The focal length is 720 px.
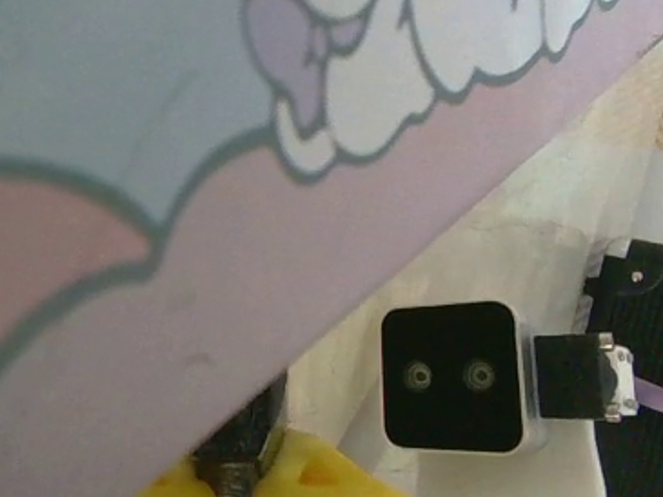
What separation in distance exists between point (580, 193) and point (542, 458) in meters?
0.267

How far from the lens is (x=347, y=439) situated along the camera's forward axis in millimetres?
233

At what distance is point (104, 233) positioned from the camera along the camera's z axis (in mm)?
45

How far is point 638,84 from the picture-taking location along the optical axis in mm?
524

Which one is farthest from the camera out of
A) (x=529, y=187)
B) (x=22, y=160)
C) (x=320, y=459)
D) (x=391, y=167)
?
(x=529, y=187)

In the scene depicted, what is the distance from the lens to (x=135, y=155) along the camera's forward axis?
45 mm

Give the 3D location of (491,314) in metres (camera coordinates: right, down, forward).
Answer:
(0.044, 0.018, 0.208)

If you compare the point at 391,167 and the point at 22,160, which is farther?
the point at 391,167

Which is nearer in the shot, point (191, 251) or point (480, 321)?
point (191, 251)

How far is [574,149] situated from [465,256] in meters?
0.149

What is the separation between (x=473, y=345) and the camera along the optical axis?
0.209m

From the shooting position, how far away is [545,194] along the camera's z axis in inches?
14.80

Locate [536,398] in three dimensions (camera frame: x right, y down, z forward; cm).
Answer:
(5.5, 4.1, 20.6)

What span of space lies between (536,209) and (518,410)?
7.26 inches

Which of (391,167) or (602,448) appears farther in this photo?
(602,448)

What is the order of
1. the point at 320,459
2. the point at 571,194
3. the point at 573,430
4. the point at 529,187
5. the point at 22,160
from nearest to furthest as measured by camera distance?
the point at 22,160 < the point at 320,459 < the point at 573,430 < the point at 529,187 < the point at 571,194

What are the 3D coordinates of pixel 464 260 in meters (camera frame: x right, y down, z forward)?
(0.051, 0.004, 0.291)

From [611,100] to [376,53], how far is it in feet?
1.437

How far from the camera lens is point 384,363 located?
0.730ft

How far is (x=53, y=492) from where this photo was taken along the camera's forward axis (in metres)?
0.047

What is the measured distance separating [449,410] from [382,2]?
0.165 m

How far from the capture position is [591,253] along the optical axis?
0.505 m

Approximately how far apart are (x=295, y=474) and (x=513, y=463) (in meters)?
0.140
